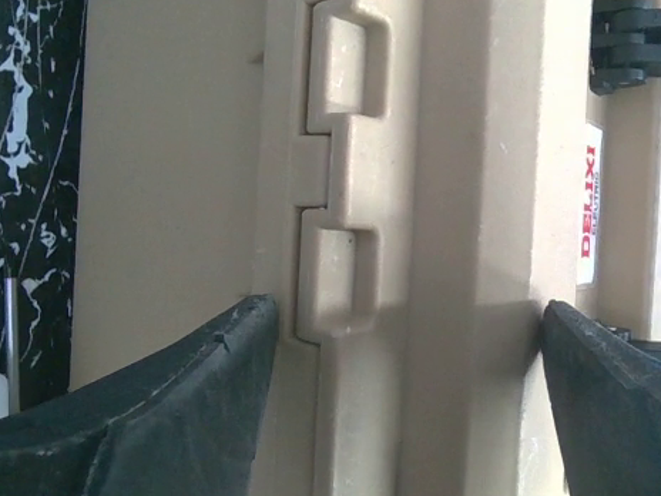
Is the spot at [148, 180] nearer the camera than the spot at [16, 94] is? Return a boolean.
True
delta depth the spot at [361, 218] vs the spot at [215, 491]? Roughly is fine. Spell it out.
One inch.
How much distance separates the camera from the spot at [151, 493]? Roughly is fine. Spell it out.
Three inches.
In this image, which is closer: the spot at [164, 369] or the spot at [339, 177]?
The spot at [164, 369].
I need the actual distance from the spot at [16, 94] to the spot at [339, 177], not the on-screen one. Roughly is fine. Spell it out.
Eight inches.
How far apart, point to point, are the spot at [361, 218] and the spot at [151, 493]? Roughly is fine. Spell it out.
Three inches.
